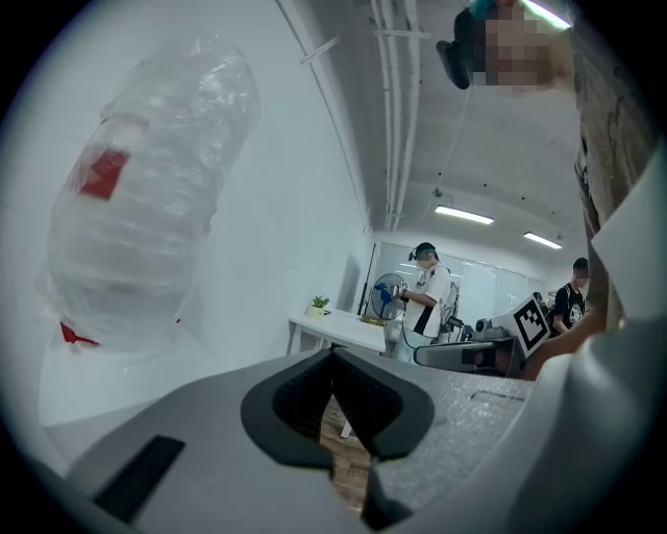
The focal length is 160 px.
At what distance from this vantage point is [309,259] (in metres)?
1.081

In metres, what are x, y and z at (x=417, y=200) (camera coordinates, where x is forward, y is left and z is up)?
(3.590, -2.201, 1.715)

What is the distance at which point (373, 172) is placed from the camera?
2.609m

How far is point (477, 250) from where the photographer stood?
3367 millimetres

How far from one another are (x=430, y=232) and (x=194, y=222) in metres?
4.744

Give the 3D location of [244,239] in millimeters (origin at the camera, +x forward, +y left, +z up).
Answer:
(544, 330, 105)

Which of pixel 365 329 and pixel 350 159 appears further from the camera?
pixel 350 159

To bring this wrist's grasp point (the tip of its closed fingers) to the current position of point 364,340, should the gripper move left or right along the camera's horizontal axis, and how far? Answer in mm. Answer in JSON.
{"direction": "right", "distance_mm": 183}

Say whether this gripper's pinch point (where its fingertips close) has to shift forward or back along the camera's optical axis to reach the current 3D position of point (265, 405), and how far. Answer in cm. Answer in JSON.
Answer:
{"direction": "back", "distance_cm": 6.7}

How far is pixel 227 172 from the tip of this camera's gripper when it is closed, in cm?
33.7

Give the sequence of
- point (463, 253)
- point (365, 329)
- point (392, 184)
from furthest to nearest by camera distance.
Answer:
point (463, 253) > point (392, 184) > point (365, 329)

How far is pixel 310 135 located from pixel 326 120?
0.292 m

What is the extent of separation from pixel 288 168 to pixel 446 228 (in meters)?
4.537

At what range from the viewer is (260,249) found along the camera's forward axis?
0.634m

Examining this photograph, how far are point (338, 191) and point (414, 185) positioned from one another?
9.305 feet

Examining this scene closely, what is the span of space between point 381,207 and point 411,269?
1.866 metres

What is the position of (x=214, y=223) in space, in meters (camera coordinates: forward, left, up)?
(0.414, 0.367, 0.136)

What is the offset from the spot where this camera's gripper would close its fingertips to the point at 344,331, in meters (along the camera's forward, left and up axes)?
(0.871, -0.073, -0.365)

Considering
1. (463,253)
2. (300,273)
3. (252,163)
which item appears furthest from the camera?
(463,253)

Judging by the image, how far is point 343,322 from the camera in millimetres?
1206

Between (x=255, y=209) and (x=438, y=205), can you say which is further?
(x=438, y=205)

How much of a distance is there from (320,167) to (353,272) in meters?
1.909

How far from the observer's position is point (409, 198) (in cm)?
363.8

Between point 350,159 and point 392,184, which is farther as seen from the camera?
point 392,184

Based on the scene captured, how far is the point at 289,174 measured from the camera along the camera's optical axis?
2.280 ft

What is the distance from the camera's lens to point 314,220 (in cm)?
104.0

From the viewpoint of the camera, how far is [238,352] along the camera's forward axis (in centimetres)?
58.0
